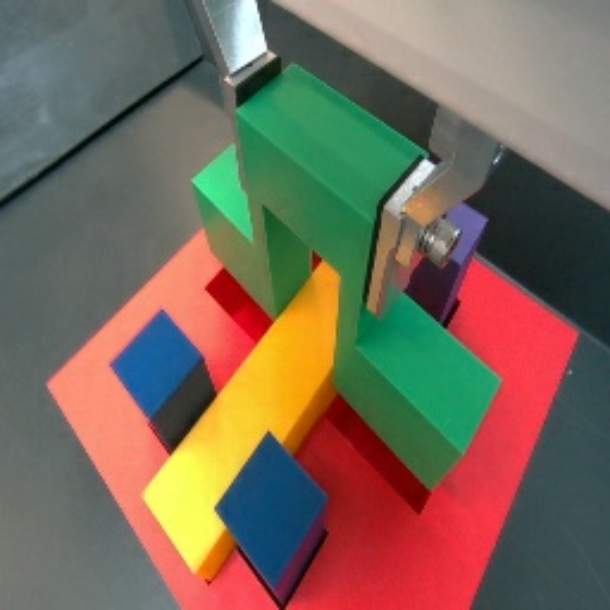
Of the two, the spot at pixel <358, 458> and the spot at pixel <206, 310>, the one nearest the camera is the spot at pixel <358, 458>.
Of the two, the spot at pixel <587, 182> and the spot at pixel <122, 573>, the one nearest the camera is the spot at pixel <587, 182>.
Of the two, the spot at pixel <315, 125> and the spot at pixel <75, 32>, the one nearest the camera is the spot at pixel <315, 125>.
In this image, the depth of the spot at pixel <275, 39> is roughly 38.7 centimetres.
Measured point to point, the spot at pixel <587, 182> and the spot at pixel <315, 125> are 8.6 centimetres apart.
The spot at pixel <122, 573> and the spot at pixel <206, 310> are 13.0 centimetres apart.
